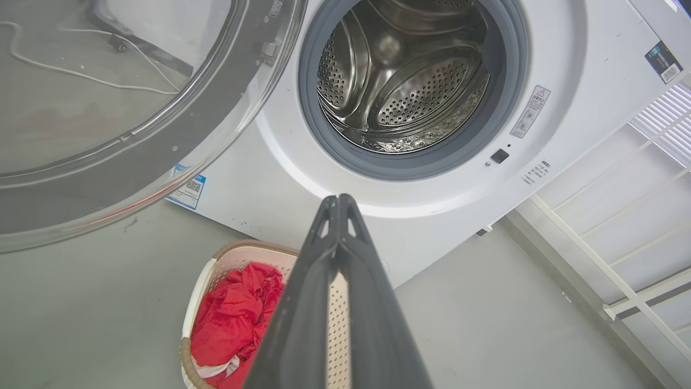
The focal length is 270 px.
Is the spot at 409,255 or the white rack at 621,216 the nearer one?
Closer: the spot at 409,255
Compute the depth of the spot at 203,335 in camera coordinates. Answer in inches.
Roughly 15.3 inches.
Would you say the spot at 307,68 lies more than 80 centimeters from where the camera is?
No.
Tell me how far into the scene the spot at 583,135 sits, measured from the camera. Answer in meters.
About 0.408 meters from the camera.
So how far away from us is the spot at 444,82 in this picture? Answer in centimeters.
I'd say 75.6 centimeters.
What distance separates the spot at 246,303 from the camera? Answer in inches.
About 16.4 inches from the camera.
